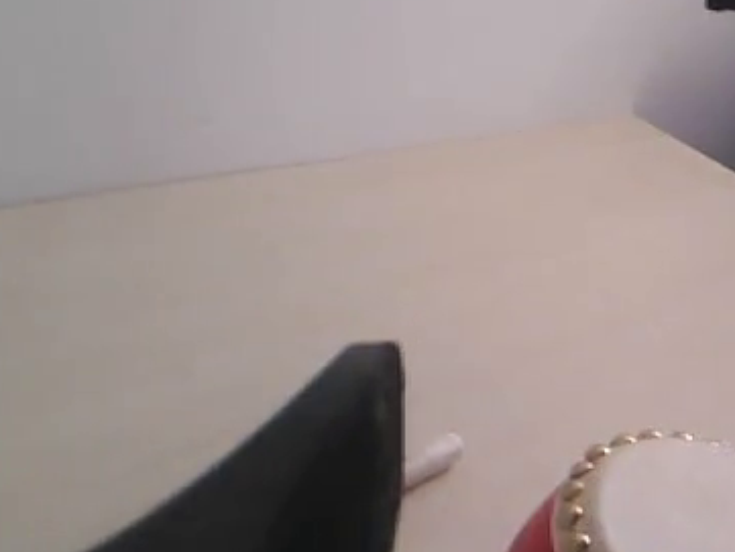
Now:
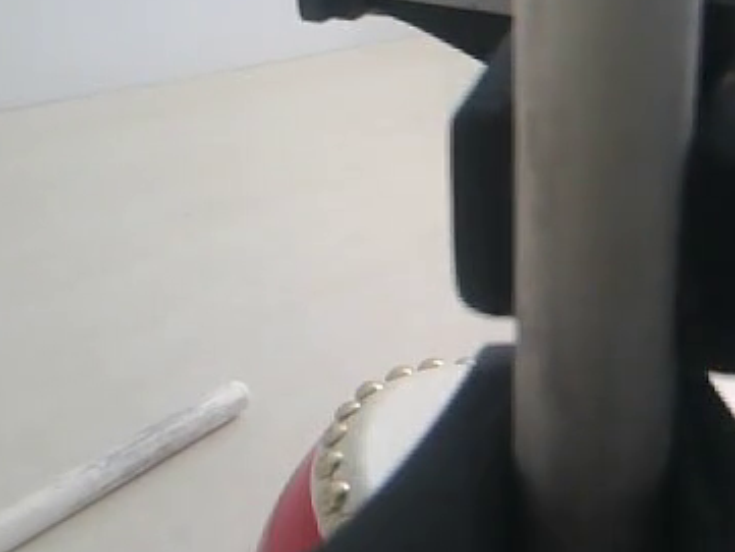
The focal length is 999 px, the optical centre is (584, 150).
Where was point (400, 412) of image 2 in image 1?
[630, 480]
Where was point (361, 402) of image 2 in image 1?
[592, 463]
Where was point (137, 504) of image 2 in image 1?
hidden
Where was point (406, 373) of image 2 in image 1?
[629, 441]
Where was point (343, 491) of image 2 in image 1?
[584, 544]
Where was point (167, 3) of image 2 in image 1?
[394, 80]
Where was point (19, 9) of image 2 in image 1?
[277, 82]
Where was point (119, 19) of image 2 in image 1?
[353, 93]
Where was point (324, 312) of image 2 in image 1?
[524, 376]
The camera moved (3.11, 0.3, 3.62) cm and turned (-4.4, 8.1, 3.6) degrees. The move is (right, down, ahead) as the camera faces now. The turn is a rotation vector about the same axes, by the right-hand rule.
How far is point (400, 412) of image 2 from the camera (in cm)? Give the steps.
Match in image 1: (630, 480)
Lens distortion: small
With the camera's turn undone = (630, 480) rotated by (4.4, -8.1, -3.6) degrees = (507, 398)
Shift in x = 507 − 400 = 107 px
Pixels from centre = 507 − 584 = -77 px
Depth = (focal length × move right − pixels from centre × move ahead) ÷ shift = (999 × 3.11 − (-77) × 3.62) ÷ 107 = (3106.89 − (-278.74)) ÷ 107 = 3385.63 ÷ 107 = 31.6 cm
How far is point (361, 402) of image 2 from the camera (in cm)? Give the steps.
Match in image 1: (592, 463)
Lens distortion: small
With the camera's turn undone = (592, 463) rotated by (4.4, -8.1, -3.6) degrees = (468, 386)
Shift in x = 468 − 361 = 107 px
Pixels from centre = 468 − 584 = -116 px
Depth = (focal length × move right − pixels from centre × move ahead) ÷ shift = (999 × 3.11 − (-116) × 3.62) ÷ 107 = (3106.89 − (-419.92)) ÷ 107 = 3526.81 ÷ 107 = 33.0 cm
